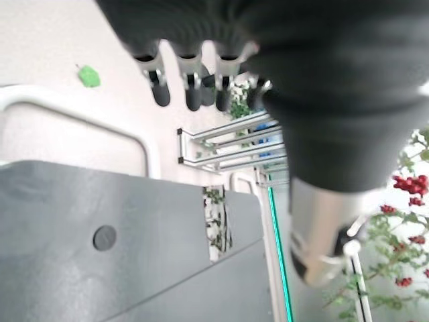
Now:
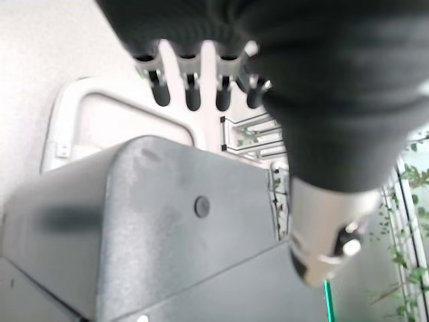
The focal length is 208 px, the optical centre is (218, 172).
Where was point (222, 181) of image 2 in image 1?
[139, 205]
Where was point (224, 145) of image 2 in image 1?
[180, 157]
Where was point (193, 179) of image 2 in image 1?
[95, 207]
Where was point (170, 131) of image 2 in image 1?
[118, 143]
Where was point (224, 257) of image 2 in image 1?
[136, 289]
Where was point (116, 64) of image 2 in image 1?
[54, 71]
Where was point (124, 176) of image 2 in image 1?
out of view
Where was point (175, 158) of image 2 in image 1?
[69, 185]
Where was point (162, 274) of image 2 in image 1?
out of view
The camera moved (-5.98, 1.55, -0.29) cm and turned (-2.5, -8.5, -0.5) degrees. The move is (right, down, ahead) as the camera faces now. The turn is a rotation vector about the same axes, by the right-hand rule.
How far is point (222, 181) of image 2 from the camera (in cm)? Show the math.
In image 1: (139, 205)
Lens distortion: small
With the camera's turn undone = (139, 205) rotated by (2.5, 8.5, 0.5) degrees = (173, 194)
Parallax in x = 173 - 222 = -49 px
Pixels from centre = 173 - 218 = -45 px
Depth = (focal length * move right - pixels from centre * move ahead) / parallax = (208 * (-5.98) - (-45) * (-0.29)) / (-49) = (-1243.84 - 13.05) / (-49) = -1256.89 / (-49) = 25.7 cm
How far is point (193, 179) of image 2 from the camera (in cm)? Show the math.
In image 1: (95, 207)
Lens distortion: small
With the camera's turn undone = (95, 207) rotated by (2.5, 8.5, 0.5) degrees = (134, 195)
Parallax in x = 134 - 193 = -59 px
Pixels from centre = 134 - 218 = -84 px
Depth = (focal length * move right - pixels from centre * move ahead) / parallax = (208 * (-5.98) - (-84) * (-0.29)) / (-59) = (-1243.84 - 24.36) / (-59) = -1268.2 / (-59) = 21.5 cm
